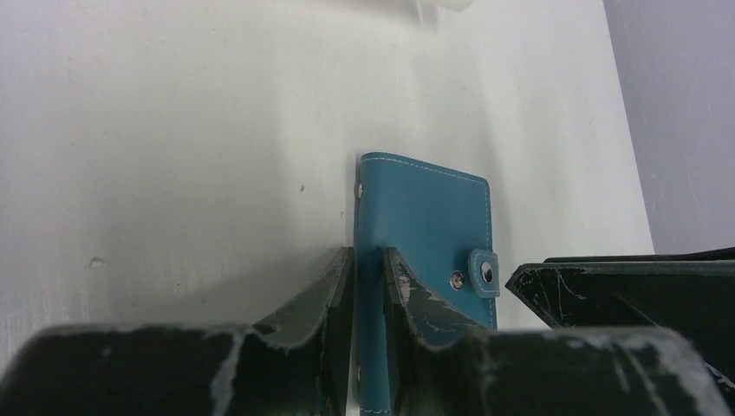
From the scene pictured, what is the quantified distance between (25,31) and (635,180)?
0.533 meters

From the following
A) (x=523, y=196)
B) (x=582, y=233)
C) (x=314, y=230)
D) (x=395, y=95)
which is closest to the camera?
(x=314, y=230)

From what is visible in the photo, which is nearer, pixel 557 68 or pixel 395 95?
pixel 395 95

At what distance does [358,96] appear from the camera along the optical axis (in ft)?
0.571

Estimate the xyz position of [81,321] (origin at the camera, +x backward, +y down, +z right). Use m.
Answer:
(-0.097, 0.029, -0.077)

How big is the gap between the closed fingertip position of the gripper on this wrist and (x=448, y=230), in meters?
0.045

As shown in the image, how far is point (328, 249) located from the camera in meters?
0.150

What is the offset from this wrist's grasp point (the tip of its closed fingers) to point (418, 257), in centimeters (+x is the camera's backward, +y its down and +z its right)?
(-1.2, 0.2, 2.1)

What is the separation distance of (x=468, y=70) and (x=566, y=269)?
0.151 m

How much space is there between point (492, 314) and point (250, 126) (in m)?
0.139

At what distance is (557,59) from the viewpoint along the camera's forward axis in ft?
1.127

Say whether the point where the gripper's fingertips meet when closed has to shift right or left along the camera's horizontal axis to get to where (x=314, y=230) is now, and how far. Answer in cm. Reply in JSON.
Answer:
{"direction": "left", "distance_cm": 2.1}

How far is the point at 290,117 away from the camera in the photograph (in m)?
0.149

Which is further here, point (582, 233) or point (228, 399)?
point (582, 233)

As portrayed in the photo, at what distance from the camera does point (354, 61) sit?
177 mm

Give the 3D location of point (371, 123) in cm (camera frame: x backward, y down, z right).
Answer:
(-17.7, -4.0, -0.1)

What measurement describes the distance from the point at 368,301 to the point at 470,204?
7.2 centimetres

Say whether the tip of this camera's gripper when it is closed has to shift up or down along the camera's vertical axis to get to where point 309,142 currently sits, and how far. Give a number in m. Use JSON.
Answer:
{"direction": "up", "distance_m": 0.046}

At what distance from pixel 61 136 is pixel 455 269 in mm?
150

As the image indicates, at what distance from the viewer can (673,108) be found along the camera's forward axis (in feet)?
1.611

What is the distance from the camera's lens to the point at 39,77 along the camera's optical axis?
0.328 ft

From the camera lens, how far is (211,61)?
13.2 cm

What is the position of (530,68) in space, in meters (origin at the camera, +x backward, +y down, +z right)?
(-0.301, -0.113, 0.127)

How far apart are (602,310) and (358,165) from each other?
4.30 inches

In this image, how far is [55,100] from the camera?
10.2 cm

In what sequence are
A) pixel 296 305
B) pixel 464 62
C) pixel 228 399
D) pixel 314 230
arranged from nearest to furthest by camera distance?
pixel 228 399
pixel 296 305
pixel 314 230
pixel 464 62

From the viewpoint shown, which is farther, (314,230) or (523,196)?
(523,196)
